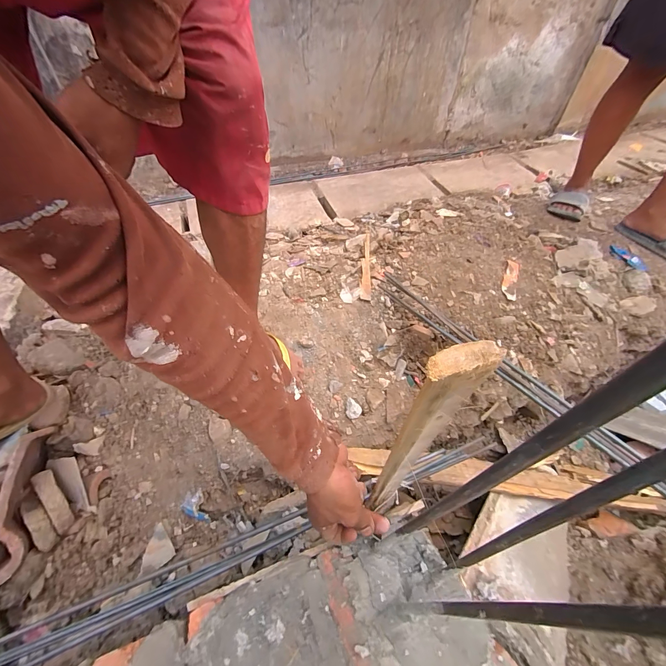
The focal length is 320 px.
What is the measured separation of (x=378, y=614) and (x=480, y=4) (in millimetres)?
2413

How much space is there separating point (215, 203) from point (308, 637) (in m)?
0.508

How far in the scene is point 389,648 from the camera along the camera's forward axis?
312mm

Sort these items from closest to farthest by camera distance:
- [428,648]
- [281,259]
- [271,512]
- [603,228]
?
[428,648], [271,512], [281,259], [603,228]

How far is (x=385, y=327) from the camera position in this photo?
0.743 m

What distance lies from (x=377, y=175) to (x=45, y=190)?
1.726 metres

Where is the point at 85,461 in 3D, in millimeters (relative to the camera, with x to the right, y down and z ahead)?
(-464, 240, 590)

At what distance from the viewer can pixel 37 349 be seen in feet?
2.109

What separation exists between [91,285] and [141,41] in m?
0.229

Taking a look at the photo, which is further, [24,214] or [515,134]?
[515,134]

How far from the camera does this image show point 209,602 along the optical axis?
0.338m

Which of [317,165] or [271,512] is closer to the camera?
[271,512]

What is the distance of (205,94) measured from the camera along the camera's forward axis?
12.61 inches

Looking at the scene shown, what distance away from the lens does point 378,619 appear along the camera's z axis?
0.326 meters

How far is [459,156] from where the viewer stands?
200.5 centimetres

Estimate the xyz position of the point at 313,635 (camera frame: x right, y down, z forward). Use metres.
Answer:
(-0.020, 0.304, 0.317)

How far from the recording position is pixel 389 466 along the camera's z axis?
0.287 m

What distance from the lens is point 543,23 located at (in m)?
1.767

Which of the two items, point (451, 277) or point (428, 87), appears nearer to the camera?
point (451, 277)

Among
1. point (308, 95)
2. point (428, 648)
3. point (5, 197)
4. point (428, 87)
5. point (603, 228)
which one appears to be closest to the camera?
point (5, 197)

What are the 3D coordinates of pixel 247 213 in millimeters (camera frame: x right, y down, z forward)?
(-117, -164, 432)

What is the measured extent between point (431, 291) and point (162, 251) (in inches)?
26.98

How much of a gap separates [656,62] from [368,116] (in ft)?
4.086
